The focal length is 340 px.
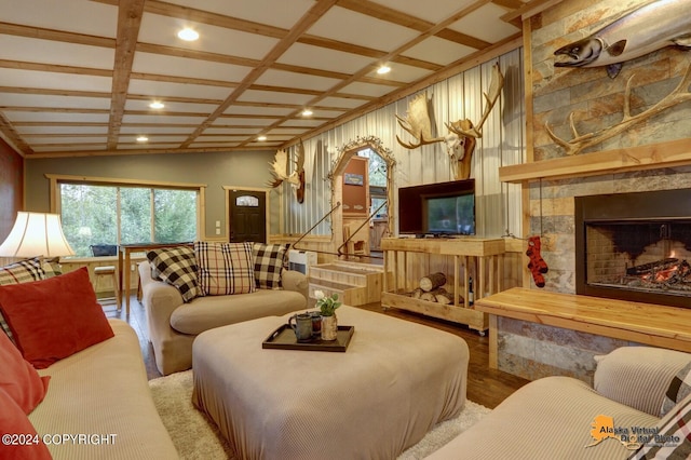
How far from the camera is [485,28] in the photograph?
3.35 meters

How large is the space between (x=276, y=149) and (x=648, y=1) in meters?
6.90

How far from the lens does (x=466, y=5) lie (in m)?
2.92

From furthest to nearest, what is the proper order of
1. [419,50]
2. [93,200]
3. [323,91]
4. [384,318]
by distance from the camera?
[93,200], [323,91], [419,50], [384,318]

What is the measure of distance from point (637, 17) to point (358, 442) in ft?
10.1

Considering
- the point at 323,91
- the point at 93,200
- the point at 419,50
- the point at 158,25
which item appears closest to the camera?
the point at 158,25

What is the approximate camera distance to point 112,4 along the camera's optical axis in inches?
93.1

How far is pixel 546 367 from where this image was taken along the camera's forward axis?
2400 millimetres

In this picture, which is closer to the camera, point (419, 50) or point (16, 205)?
point (419, 50)

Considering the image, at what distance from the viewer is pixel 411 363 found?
1.66m

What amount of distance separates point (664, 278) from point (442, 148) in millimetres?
2692

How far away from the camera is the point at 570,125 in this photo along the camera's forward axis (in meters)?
2.67

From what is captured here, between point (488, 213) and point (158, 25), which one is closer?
point (158, 25)

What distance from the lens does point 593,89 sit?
2.58 m

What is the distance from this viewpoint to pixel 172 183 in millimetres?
6941

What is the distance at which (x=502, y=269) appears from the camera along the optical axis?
379 centimetres

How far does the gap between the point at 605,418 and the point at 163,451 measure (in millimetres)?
1435

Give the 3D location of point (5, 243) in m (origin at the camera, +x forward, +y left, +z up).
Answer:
(2.33, 2.32, -0.09)

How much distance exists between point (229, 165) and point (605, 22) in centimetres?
684

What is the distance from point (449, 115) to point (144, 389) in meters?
4.19

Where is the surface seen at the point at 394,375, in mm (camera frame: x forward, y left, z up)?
(1565, -225, -666)

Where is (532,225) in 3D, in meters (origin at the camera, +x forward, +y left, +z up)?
(2.93, -1.61, 0.04)

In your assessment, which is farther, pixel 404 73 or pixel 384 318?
pixel 404 73
